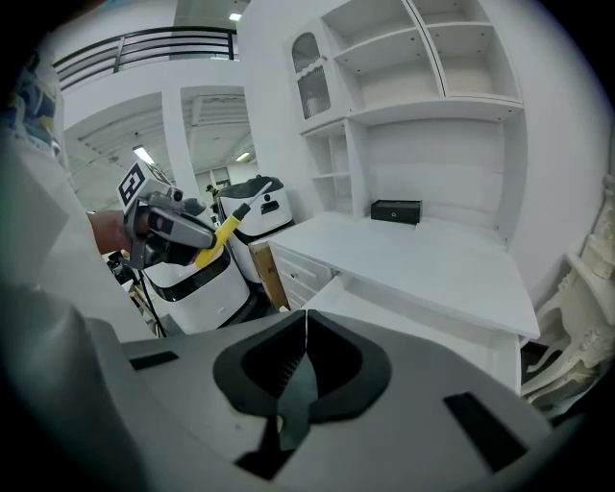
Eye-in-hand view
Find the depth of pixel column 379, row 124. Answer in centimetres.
60.2 centimetres

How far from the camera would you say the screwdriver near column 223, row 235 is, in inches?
7.2 inches

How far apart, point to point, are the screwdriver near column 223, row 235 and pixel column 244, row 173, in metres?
5.061 metres

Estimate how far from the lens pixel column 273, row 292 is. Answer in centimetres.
99.0 centimetres

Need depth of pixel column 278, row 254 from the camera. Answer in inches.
27.7 inches

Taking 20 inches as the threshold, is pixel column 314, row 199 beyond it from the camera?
yes

